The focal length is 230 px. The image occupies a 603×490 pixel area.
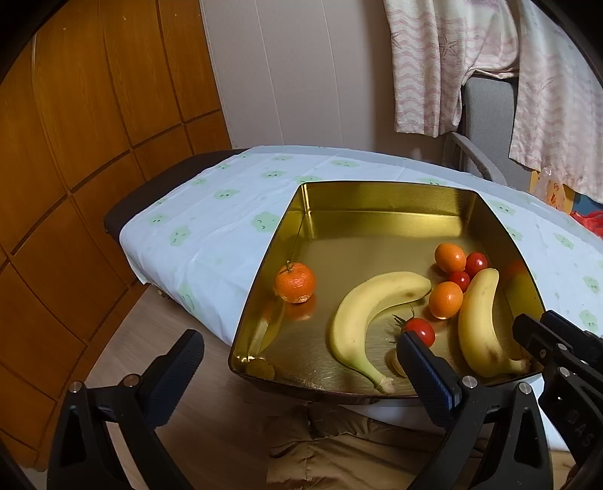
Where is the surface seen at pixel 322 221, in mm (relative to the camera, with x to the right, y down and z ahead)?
(34, -60, 337)

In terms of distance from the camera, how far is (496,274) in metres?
0.184

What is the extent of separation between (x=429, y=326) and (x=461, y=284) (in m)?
0.069

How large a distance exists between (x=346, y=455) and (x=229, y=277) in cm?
24.5

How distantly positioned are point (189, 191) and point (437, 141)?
4.167ft

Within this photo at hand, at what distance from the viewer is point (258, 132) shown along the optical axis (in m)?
1.384

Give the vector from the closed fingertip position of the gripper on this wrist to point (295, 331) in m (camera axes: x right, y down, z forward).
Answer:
(-0.003, 0.031, 0.083)

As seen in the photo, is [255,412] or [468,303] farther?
[255,412]

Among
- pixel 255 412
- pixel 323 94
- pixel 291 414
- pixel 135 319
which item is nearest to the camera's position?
pixel 291 414

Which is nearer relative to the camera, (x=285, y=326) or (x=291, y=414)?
(x=285, y=326)

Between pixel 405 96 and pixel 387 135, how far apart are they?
1.119ft

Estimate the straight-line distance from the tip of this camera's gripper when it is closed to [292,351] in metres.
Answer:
0.082

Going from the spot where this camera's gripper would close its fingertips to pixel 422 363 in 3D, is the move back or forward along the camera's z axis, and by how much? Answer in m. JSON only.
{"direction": "back", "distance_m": 0.052}

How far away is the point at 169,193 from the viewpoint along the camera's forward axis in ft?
1.897

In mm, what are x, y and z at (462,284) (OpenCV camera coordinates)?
(171, 22, 198)

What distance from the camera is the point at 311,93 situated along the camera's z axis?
108.9 centimetres

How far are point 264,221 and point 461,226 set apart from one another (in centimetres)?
31.7

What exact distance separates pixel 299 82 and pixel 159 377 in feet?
4.851

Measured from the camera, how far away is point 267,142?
142.5 cm

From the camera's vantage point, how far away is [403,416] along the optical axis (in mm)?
153

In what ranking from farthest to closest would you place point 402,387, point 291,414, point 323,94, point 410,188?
point 323,94, point 410,188, point 291,414, point 402,387

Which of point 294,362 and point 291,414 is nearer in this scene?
point 294,362

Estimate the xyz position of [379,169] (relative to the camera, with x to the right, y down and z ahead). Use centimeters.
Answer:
(17.9, -20.7, 46.6)

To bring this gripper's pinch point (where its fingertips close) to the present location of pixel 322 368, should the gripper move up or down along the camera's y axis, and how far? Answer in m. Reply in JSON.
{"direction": "down", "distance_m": 0.056}

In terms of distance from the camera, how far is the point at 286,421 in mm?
234

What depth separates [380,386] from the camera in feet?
0.524

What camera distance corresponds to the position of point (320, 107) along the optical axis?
1.139m
